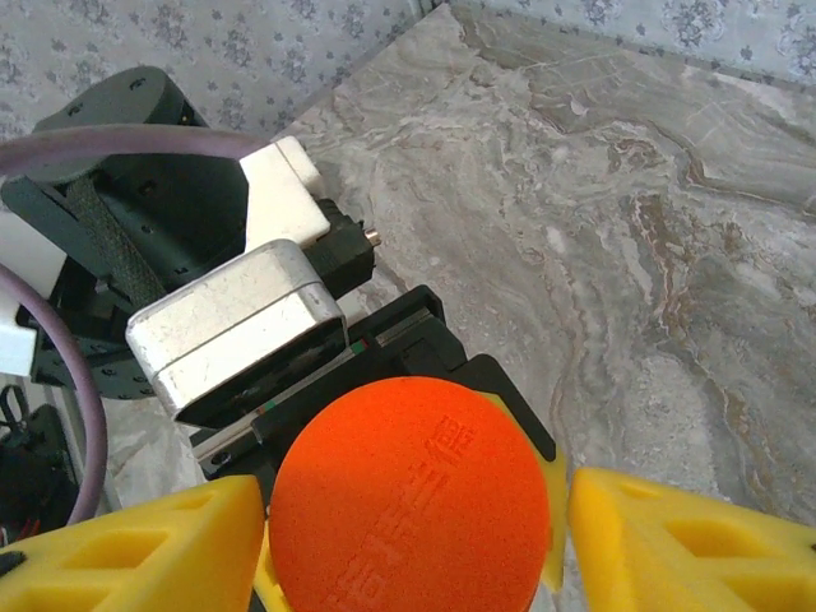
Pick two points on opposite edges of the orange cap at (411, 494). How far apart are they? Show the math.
Real size ≈ 4.7 cm
Edges: (272, 494), (546, 494)
Size in pixels = 546 − 272 = 274 px
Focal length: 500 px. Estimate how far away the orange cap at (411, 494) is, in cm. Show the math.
Distance from the camera = focal length × real size ÷ size in pixels = 500 × 4.7 ÷ 274 = 8.6 cm
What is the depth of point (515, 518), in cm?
8.3
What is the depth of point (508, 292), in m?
0.438
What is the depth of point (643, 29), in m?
0.545
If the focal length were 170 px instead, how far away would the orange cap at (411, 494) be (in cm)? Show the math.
Distance from the camera = focal length × real size ÷ size in pixels = 170 × 4.7 ÷ 274 = 2.9 cm
